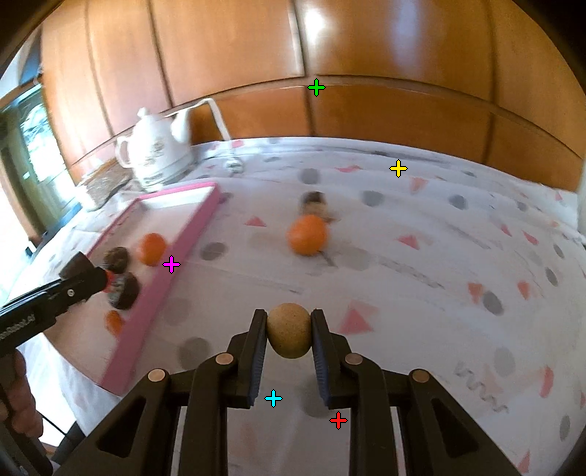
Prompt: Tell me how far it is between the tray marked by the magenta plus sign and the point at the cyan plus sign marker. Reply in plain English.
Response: The point at the cyan plus sign marker lies at a distance from the tray marked by the magenta plus sign of about 0.161 metres.

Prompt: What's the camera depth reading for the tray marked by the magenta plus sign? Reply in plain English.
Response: The range from the camera to the tray marked by the magenta plus sign is 0.210 metres.

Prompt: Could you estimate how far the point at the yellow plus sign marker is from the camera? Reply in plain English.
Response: The distance from the camera to the point at the yellow plus sign marker is 0.335 metres.

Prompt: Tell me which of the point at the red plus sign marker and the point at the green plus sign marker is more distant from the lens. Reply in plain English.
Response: Of the point at the red plus sign marker and the point at the green plus sign marker, the one farther from the camera is the point at the green plus sign marker.

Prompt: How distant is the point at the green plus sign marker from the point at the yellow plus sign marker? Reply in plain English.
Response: The distance from the point at the yellow plus sign marker to the point at the green plus sign marker is 0.227 metres.

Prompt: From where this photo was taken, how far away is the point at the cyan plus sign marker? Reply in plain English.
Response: In this image, the depth of the point at the cyan plus sign marker is roughly 0.131 metres.

